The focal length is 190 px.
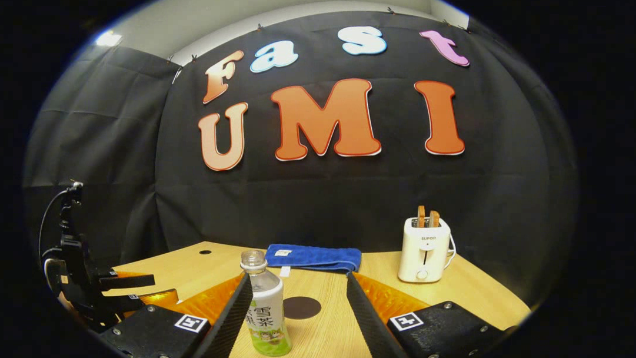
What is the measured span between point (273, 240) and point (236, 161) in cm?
36.2

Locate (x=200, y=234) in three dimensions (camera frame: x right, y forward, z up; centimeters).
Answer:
(-53.8, 70.9, -28.1)

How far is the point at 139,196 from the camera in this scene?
62.1 cm

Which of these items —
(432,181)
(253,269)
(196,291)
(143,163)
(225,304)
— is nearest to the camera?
(225,304)

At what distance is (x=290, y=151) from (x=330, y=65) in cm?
41.1

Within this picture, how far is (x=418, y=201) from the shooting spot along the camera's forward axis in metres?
0.52

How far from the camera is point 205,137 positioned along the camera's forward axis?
698mm

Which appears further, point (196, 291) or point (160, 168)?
point (160, 168)

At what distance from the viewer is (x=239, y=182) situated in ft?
2.17

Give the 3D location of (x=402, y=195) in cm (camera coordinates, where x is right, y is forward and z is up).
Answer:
(25.9, 53.2, -5.1)

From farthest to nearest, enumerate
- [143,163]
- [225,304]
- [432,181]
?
1. [143,163]
2. [432,181]
3. [225,304]

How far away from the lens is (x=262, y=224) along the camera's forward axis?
0.65 meters

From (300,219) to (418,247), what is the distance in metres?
0.39

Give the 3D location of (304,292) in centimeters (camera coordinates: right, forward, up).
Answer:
(-2.5, 37.8, -31.1)

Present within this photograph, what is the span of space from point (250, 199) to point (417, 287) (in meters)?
0.62

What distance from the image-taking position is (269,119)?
634mm

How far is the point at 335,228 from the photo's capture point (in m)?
0.59

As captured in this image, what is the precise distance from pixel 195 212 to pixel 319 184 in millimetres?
587

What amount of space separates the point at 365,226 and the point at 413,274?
0.24 m

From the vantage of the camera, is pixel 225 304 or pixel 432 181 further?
pixel 432 181

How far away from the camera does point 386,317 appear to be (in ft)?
0.23

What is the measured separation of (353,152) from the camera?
1.819ft
